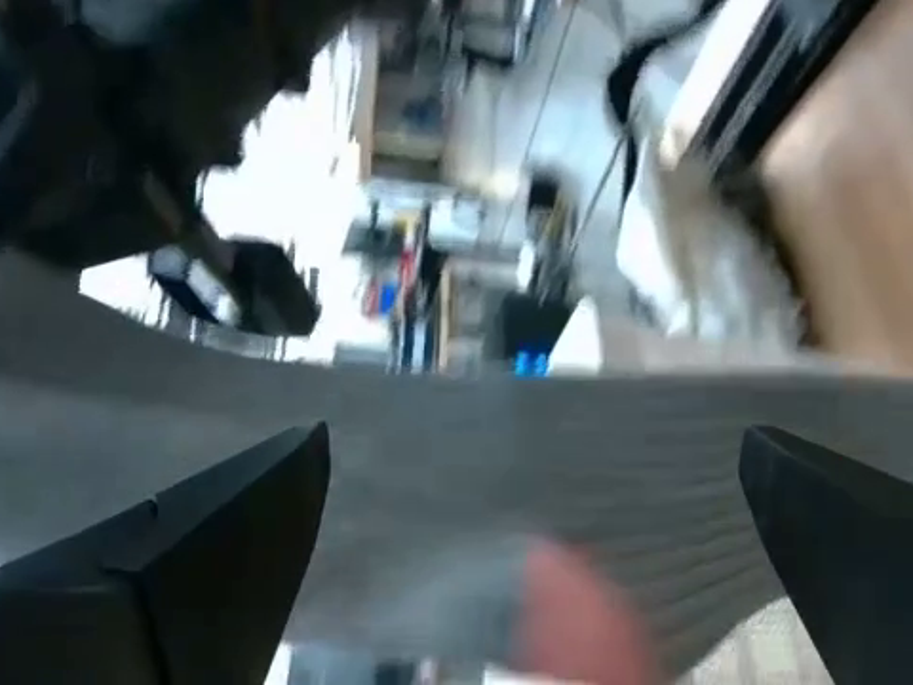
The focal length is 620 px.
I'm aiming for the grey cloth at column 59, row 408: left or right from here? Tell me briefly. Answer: The grey cloth lies to the gripper's left.
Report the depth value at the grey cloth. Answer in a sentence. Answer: The z-distance from the camera to the grey cloth is 156 mm.
